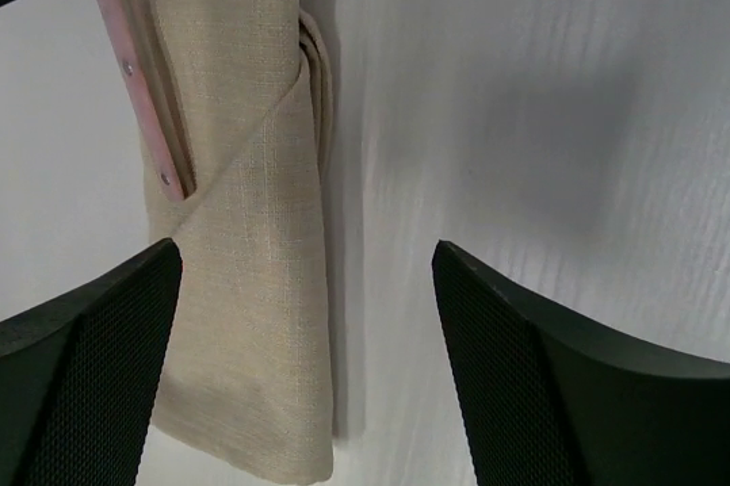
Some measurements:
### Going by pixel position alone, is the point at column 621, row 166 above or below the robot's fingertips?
above

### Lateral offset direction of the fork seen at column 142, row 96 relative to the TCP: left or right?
left

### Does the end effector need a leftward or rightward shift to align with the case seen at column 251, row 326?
left

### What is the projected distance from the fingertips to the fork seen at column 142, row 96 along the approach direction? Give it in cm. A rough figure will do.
8

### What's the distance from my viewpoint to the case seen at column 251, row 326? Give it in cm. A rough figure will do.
21

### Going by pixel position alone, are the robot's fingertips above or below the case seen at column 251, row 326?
above

